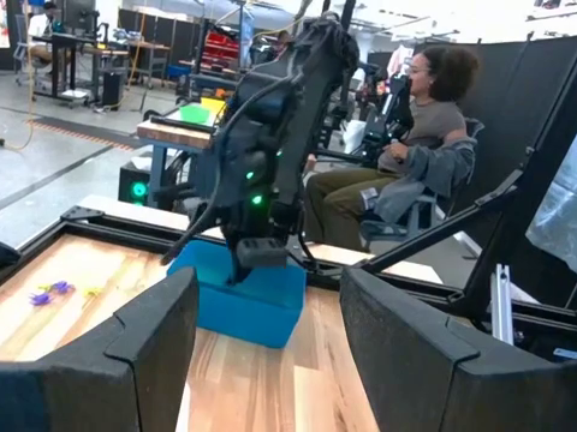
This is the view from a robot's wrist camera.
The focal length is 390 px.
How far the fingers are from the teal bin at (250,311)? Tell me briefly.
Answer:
About 39.6 cm from the teal bin at (250,311).
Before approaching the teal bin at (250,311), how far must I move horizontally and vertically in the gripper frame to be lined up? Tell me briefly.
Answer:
Go 0.5 cm to the right and 22.3 cm down.
